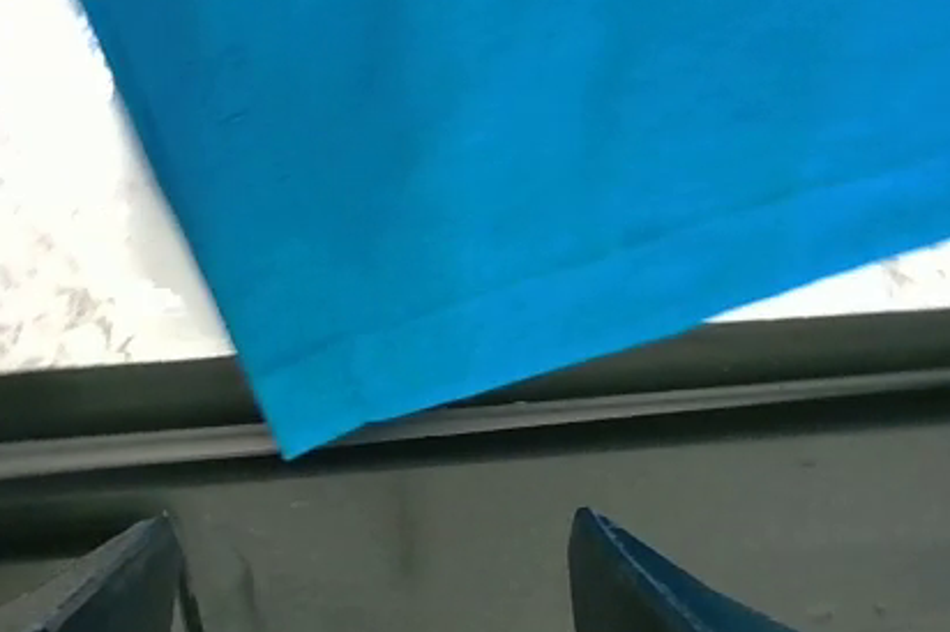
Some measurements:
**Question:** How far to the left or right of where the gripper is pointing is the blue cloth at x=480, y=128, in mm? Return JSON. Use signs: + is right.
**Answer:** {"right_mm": 20}

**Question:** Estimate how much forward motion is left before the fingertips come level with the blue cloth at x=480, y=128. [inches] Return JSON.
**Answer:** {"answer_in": 2.5}

